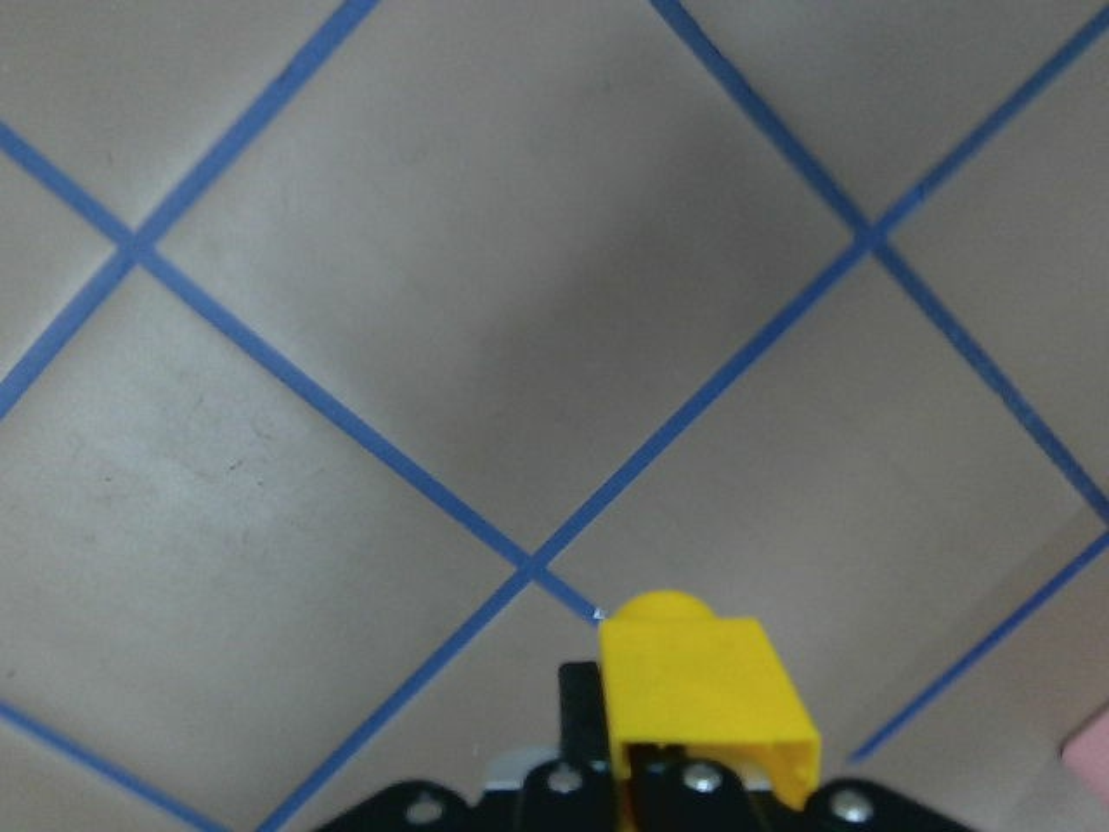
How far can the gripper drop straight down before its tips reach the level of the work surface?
246mm
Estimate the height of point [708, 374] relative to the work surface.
0mm
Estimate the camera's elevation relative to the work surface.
380mm
